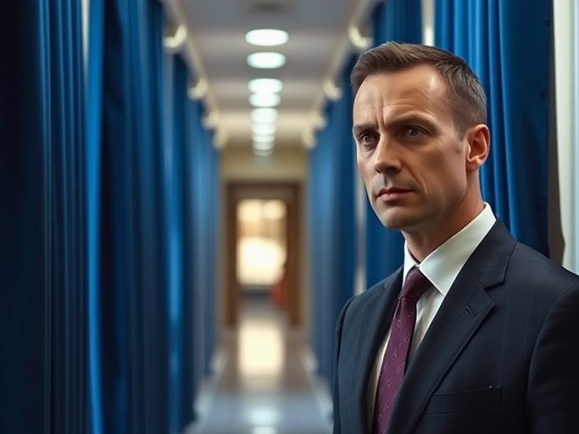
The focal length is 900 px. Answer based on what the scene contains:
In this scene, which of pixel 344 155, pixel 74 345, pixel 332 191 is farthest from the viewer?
pixel 332 191

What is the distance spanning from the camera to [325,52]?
7000 millimetres

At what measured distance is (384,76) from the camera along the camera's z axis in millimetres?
1514

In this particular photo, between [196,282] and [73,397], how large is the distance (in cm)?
547

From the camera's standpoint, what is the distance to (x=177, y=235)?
6.84 metres

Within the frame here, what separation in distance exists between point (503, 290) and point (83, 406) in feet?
5.15

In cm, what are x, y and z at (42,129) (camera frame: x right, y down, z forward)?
(-56, -20, 206)

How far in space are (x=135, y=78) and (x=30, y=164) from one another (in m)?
1.90

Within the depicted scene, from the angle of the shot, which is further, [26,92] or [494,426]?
[26,92]

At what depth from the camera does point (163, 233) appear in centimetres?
500

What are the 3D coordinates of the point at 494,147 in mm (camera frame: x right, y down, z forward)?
(538, -183, 2367)

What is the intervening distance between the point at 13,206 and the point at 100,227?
1.57 m

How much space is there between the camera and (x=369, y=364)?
157cm

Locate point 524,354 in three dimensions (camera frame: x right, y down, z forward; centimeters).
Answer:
(34, 20, 132)

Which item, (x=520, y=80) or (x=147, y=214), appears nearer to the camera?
(x=520, y=80)

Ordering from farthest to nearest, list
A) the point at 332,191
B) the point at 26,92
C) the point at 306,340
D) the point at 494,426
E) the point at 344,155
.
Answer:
the point at 306,340, the point at 332,191, the point at 344,155, the point at 26,92, the point at 494,426

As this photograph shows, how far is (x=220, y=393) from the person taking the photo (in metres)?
8.40

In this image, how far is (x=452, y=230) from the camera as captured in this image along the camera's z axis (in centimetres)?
150

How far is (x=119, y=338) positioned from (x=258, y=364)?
7.15 metres

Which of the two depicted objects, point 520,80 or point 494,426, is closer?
point 494,426

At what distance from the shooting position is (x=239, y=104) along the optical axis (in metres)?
9.55

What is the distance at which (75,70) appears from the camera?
2.61 metres

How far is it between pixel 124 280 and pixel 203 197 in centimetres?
585
